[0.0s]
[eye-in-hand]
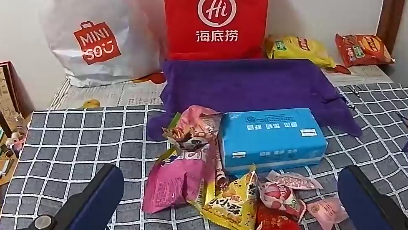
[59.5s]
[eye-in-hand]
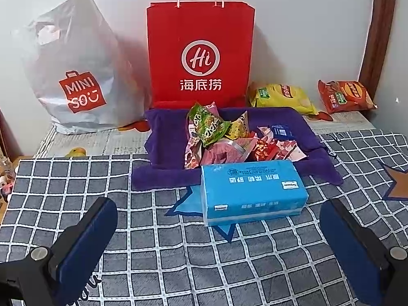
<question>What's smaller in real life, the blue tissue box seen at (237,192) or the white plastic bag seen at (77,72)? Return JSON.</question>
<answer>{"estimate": "blue tissue box"}</answer>
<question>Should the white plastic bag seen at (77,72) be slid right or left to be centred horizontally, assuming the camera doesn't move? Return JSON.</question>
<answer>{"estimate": "right"}</answer>
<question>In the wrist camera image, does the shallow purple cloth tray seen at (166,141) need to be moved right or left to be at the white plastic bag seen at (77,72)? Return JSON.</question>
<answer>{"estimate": "left"}</answer>
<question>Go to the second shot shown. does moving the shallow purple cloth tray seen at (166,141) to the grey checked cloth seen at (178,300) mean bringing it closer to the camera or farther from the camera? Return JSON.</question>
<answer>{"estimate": "closer"}</answer>
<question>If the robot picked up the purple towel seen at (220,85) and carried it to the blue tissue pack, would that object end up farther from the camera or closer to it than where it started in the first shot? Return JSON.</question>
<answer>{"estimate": "closer"}</answer>
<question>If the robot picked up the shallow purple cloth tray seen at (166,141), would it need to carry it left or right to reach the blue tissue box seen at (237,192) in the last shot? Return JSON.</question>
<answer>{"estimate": "right"}</answer>
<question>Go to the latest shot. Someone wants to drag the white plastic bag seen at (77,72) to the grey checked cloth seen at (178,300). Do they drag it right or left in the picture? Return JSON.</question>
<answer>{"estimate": "right"}</answer>
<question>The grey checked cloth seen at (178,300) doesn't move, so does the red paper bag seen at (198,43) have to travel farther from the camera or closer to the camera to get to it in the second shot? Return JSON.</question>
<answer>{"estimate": "closer"}</answer>
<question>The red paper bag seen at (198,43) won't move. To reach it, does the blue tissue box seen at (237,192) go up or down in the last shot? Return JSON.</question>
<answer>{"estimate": "up"}</answer>
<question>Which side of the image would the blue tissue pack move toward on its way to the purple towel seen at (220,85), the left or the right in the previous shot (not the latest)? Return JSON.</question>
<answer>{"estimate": "left"}</answer>
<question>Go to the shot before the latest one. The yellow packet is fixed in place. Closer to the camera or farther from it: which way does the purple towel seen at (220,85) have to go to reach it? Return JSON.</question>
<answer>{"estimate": "closer"}</answer>
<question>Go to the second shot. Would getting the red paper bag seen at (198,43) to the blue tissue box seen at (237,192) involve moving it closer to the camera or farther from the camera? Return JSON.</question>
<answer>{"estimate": "closer"}</answer>
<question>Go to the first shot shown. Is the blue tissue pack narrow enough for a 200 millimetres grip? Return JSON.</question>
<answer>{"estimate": true}</answer>
